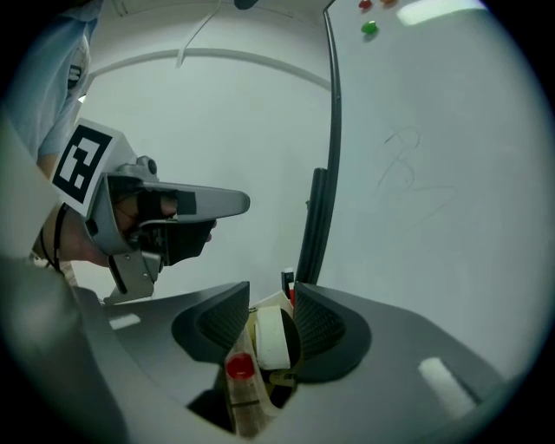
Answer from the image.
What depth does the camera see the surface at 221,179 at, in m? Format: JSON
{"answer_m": 0.671}

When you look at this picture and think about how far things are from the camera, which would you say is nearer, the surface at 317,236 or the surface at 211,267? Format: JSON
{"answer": "surface at 317,236"}

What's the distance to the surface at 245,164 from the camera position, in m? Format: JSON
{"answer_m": 0.695}

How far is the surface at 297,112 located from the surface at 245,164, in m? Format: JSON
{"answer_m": 0.520}

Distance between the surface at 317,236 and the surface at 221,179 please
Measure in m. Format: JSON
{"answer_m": 0.663}

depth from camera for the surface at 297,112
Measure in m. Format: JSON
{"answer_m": 0.730}

